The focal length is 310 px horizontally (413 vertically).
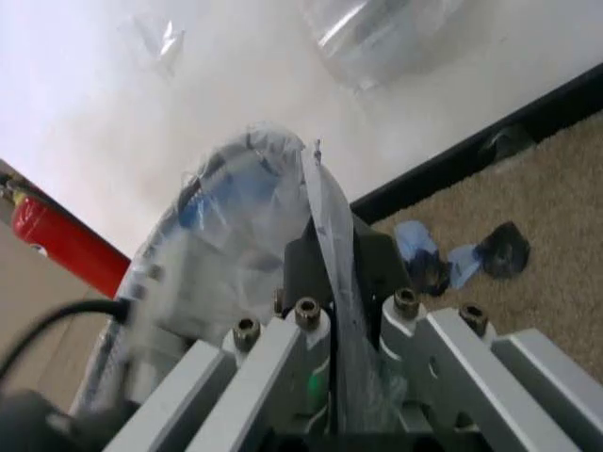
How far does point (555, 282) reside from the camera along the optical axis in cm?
34.2

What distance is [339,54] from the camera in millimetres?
362

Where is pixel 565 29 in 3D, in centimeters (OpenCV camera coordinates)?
(30.2, -17.0, 34.4)

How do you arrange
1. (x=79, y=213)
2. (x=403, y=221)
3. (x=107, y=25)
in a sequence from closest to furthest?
(x=107, y=25) < (x=403, y=221) < (x=79, y=213)

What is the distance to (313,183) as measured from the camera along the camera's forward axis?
0.113m

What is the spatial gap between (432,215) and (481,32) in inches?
7.91

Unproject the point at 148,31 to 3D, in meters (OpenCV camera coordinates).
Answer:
(-0.205, -0.201, 0.413)

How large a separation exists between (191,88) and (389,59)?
11.17 inches

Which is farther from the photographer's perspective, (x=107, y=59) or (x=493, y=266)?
(x=107, y=59)

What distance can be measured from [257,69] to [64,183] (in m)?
0.472

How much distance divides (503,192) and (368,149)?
192 mm

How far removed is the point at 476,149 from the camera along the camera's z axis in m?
0.438

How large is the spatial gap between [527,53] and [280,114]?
31.8cm

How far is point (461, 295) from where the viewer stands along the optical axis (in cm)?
40.5

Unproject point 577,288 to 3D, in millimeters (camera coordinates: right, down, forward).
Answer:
(300, 48, 328)

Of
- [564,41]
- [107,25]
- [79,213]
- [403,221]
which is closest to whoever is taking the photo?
[564,41]

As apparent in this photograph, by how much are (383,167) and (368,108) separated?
0.086 m

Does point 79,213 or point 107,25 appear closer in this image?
point 107,25

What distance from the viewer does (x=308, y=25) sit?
1.182ft

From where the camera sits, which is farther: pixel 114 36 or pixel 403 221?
pixel 403 221

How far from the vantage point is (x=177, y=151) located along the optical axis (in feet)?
1.735

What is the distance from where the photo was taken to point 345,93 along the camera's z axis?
1.394 feet

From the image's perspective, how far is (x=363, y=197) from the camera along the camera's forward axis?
1.751ft
